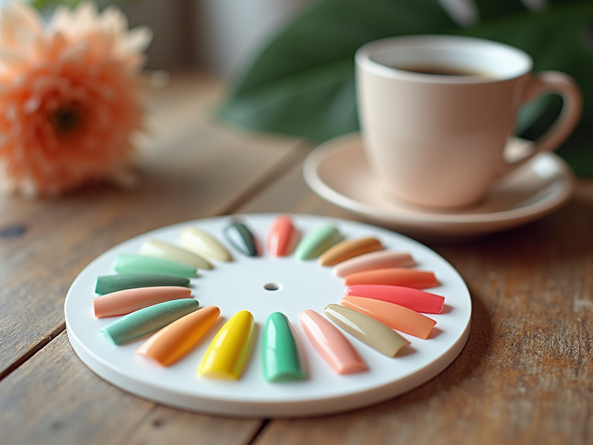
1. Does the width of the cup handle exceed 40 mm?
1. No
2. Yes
1.
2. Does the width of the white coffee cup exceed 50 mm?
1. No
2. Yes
2.
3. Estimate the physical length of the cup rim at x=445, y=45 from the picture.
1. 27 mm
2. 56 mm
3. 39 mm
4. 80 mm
4.
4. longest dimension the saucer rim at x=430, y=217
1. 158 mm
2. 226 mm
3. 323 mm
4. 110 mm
4.
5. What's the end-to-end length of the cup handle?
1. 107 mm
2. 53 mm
2.
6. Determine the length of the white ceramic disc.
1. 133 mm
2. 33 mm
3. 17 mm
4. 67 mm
1.
